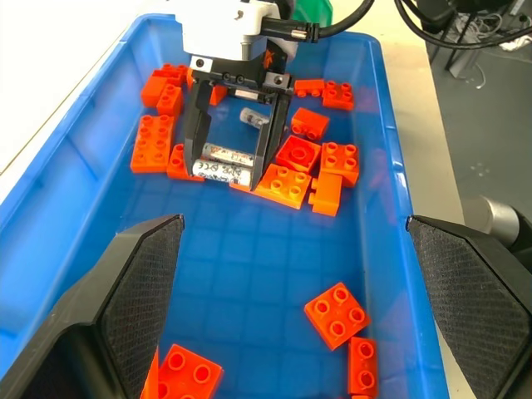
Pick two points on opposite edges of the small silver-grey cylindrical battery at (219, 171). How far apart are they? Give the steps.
Actual size ≈ 4.5 cm
Opposite edges: (192, 166), (250, 177)
Apparent size = √((250 − 192)² + (177 − 166)²) = 59 px
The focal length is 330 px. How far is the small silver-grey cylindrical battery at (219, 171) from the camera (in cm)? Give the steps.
Depth = focal length × actual size ÷ apparent size = 330 × 4.5 ÷ 59 = 25.2 cm
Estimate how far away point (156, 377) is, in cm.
16.7
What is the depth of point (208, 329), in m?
0.20
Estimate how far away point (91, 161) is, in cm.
23.9
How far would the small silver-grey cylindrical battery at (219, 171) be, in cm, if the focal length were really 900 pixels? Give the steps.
Depth = focal length × actual size ÷ apparent size = 900 × 4.5 ÷ 59 = 68.6 cm
